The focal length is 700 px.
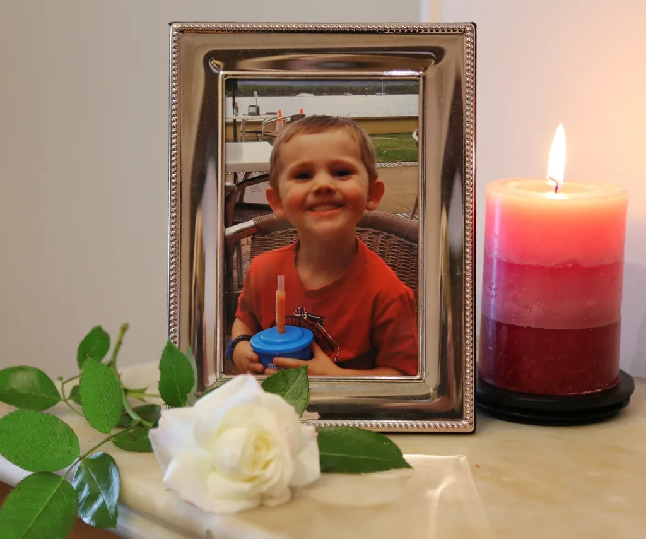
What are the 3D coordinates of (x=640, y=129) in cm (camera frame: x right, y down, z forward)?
(27, -12, 60)

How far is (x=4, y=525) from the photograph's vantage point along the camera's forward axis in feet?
1.15

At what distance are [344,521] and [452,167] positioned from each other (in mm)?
243

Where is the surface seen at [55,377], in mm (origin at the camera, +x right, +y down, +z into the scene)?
(-401, 161, 1047)

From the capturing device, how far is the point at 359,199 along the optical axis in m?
0.48

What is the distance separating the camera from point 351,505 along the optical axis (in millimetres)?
378

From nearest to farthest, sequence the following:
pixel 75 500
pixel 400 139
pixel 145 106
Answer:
pixel 75 500 < pixel 400 139 < pixel 145 106

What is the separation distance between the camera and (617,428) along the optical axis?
0.49 metres

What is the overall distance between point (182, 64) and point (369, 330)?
23 centimetres

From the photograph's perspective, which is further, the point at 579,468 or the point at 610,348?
the point at 610,348

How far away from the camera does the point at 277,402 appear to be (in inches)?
14.1

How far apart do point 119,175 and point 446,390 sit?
69cm

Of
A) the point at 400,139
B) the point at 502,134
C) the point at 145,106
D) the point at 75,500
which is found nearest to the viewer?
the point at 75,500

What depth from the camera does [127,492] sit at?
402mm

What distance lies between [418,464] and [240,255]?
0.19m

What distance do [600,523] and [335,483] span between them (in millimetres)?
143

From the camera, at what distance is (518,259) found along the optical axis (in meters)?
0.49

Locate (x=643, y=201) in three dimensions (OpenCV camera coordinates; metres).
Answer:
(0.28, -0.06, 0.60)

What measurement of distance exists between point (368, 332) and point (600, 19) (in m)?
0.35

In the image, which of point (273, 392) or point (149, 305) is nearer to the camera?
point (273, 392)

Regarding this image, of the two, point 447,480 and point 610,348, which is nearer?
point 447,480

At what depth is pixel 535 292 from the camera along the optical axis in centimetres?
49

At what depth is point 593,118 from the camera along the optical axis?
2.04 ft
